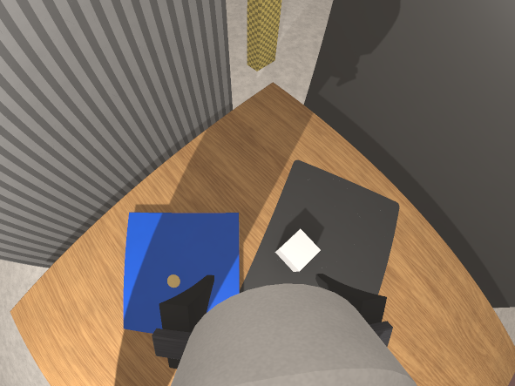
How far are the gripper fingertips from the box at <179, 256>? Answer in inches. 12.6
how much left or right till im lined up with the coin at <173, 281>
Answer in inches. 5.6 left
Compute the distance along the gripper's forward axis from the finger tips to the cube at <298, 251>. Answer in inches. 10.2
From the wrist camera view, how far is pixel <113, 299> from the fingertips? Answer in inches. 16.6
